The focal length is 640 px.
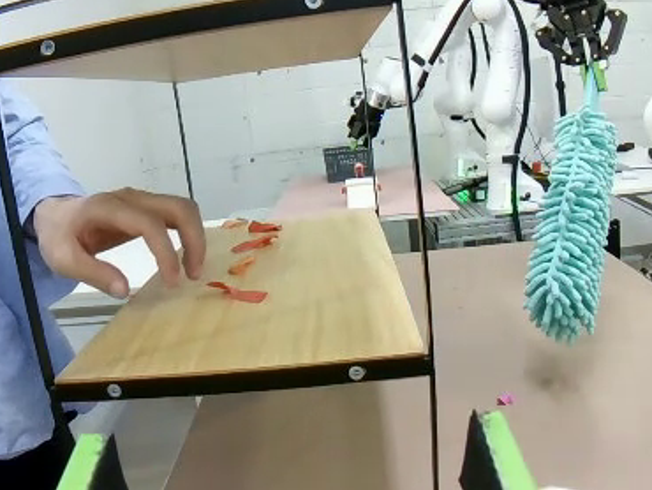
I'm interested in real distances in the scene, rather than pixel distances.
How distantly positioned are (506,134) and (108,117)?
1.930 meters

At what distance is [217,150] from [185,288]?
321.6 centimetres

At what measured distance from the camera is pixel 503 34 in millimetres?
1900

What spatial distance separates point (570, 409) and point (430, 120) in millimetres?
2970

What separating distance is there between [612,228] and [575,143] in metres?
1.510

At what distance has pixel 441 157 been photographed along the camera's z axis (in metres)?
3.430

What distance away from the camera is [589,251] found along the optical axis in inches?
23.86

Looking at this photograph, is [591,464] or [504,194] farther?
[504,194]

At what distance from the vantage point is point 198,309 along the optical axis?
41.4 cm

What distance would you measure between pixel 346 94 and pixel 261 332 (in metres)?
3.318

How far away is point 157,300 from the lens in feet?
1.445

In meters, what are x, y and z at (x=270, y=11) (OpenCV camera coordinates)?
(-0.023, -0.104, 0.272)

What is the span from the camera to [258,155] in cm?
360.5

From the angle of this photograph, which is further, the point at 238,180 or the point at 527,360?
the point at 238,180

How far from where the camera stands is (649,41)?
11.583ft

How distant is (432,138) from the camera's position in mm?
3410

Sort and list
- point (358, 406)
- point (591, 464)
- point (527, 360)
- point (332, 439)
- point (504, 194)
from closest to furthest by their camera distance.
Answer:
point (591, 464)
point (332, 439)
point (358, 406)
point (527, 360)
point (504, 194)

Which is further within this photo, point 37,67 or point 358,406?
point 358,406

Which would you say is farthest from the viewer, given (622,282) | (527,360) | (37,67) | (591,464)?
(622,282)

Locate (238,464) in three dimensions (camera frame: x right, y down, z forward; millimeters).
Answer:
(-70, 185, 514)

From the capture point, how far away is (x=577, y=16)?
73.9 cm

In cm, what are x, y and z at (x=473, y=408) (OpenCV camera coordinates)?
(13.9, 15.0, 57.2)

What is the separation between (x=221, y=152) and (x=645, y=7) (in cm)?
279.8
